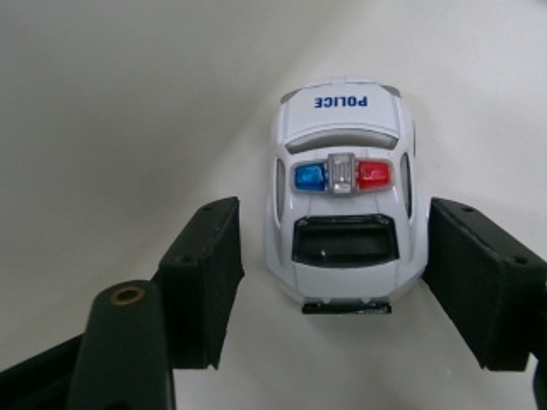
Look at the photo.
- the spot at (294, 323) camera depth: 4.4 inches
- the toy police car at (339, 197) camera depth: 3.2 inches
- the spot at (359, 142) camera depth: 3.4 inches
